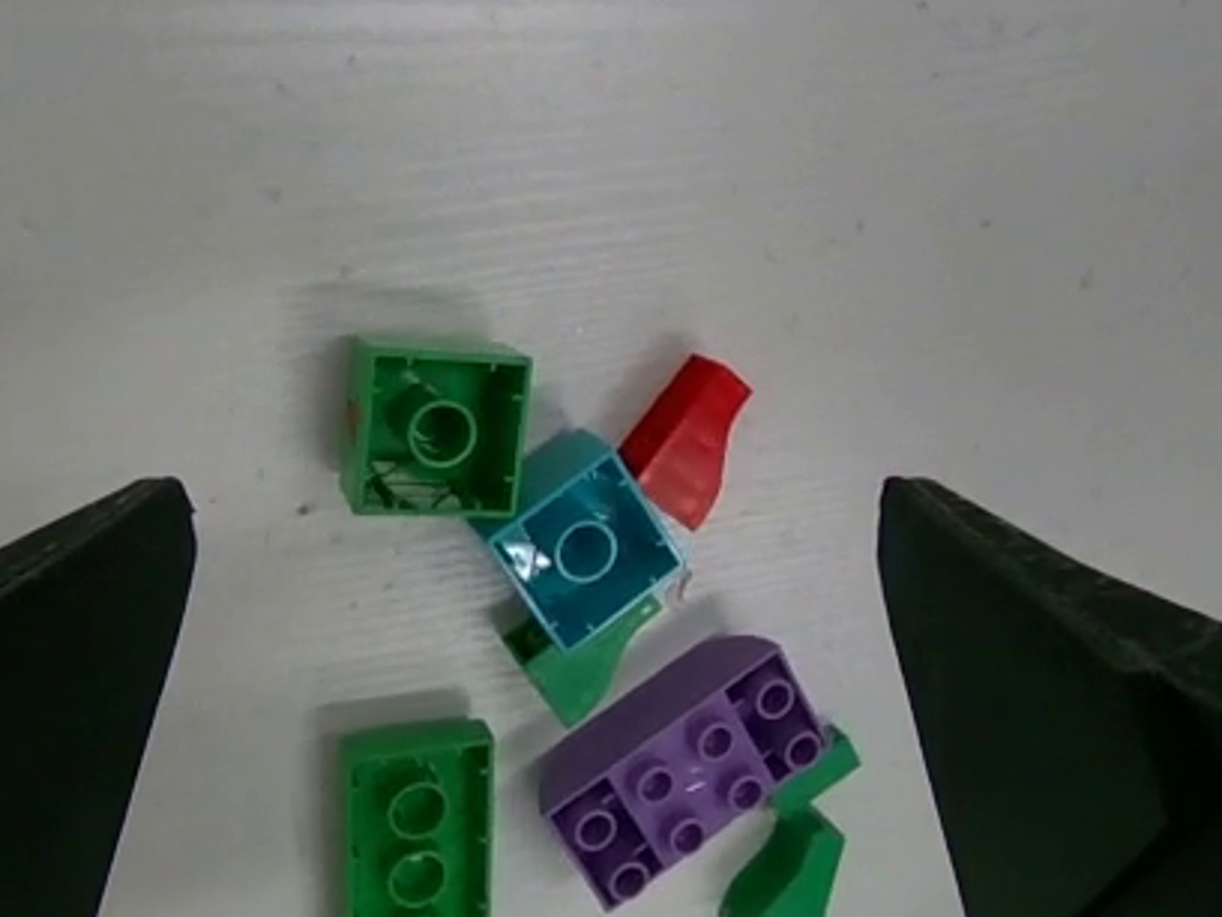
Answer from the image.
1. distance from camera to the purple brick near (699, 771)?
1. 10 in 2. 30 in 3. 18 in 4. 6 in
1
2. I'm wondering whether the purple brick near (699, 771) is less wide than 3.4 in.
1. No 2. Yes
2
3. Tell me how far into the scene the teal brick near (588, 540) sits, measured from the camera.
1. 9 in 2. 19 in
1
4. Give me the range from the camera to the green square brick near (438, 430).
1. 9 in 2. 12 in
1
5. Work out how far the long green brick near (417, 870) is from the camera's viewpoint.
1. 10 in 2. 5 in
1
